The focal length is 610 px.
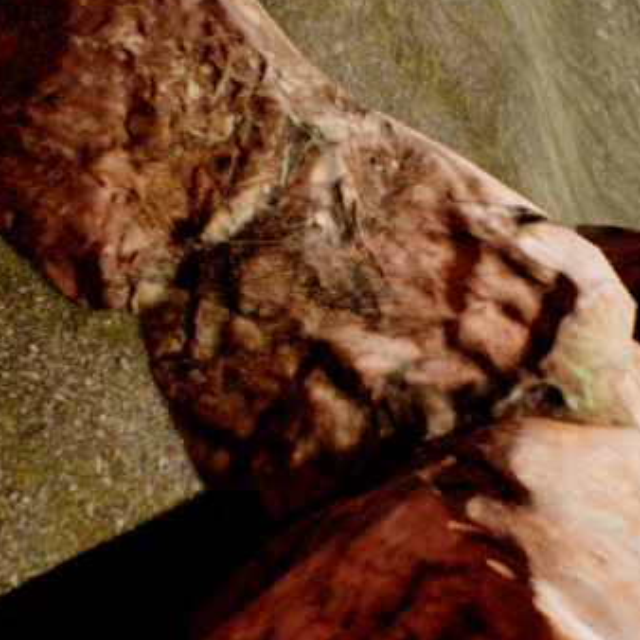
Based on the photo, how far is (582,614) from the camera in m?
3.36

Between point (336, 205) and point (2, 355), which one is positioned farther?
point (336, 205)

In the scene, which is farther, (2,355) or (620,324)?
(620,324)

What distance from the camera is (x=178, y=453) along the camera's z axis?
5.46 metres

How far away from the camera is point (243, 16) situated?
21.2ft

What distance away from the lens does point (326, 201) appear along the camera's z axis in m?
6.34

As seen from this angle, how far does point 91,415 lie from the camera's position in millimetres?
5320

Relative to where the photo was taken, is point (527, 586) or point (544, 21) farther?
point (544, 21)

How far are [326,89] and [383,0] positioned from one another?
414 cm

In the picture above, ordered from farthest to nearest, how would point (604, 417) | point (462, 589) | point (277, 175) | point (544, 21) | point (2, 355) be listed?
point (544, 21) > point (277, 175) > point (604, 417) > point (2, 355) > point (462, 589)

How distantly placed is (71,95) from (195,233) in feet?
5.93

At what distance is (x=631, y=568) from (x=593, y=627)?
77 centimetres

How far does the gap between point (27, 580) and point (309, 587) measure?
203cm

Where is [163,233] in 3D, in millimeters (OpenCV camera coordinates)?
(-1493, -865, 6015)

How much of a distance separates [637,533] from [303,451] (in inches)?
106

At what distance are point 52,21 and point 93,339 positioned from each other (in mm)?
3245

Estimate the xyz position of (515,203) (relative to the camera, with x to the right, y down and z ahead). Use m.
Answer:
(2.46, -1.46, 7.25)

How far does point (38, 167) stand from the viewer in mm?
5945

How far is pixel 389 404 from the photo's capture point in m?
5.61

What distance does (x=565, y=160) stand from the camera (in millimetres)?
12939

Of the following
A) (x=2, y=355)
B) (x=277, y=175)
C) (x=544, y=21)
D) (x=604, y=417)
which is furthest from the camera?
(x=544, y=21)

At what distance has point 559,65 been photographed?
61.0 feet

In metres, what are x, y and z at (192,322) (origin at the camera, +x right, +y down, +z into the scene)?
(-1.17, 0.00, 5.86)
